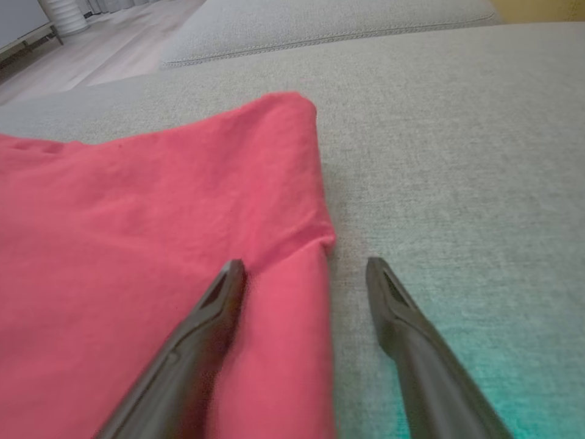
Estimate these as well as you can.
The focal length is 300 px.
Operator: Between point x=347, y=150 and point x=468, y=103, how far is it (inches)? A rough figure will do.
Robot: ~3 in
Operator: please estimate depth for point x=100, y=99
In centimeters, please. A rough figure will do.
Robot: ~26 cm
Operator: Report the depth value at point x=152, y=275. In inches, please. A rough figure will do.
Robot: ~4 in
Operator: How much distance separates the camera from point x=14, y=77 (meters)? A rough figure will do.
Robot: ~2.00 m
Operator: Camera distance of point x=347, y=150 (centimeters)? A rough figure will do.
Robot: ~15 cm
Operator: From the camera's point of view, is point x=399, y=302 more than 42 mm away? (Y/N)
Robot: Y
